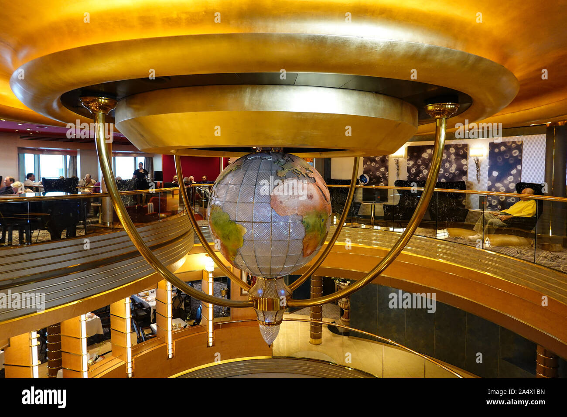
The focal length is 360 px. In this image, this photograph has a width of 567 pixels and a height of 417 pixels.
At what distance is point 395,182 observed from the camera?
14.3 metres

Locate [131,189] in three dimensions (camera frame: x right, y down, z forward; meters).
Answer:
(-4.22, -0.54, 10.00)

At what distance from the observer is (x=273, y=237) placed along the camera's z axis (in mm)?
1617

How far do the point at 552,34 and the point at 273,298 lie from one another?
1480 millimetres

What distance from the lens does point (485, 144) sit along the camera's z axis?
12.8 meters

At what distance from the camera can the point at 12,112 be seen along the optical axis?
79.4 inches

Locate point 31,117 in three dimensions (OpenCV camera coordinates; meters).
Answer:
(-1.47, -0.53, 2.10)

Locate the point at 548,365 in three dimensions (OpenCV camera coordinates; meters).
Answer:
(5.10, 3.03, 6.95)

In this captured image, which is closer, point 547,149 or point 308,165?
point 308,165

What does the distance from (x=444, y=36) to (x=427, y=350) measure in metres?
12.9

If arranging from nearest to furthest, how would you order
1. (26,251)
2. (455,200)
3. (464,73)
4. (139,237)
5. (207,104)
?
(464,73), (207,104), (139,237), (26,251), (455,200)

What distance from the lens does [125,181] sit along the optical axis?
1059 centimetres

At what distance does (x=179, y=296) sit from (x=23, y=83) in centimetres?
1390

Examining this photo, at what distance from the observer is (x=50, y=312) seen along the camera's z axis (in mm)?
4910

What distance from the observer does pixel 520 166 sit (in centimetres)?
1193

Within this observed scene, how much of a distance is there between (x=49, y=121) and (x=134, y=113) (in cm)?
132

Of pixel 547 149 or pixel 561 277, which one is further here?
pixel 547 149

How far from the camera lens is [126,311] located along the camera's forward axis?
27.5 ft

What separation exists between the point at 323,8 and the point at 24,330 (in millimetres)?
5543

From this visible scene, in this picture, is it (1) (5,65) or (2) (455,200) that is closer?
(1) (5,65)

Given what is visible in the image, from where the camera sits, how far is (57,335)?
319 inches

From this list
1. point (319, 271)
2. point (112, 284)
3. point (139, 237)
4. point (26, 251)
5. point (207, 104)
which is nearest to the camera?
point (207, 104)

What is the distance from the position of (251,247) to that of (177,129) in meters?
0.65
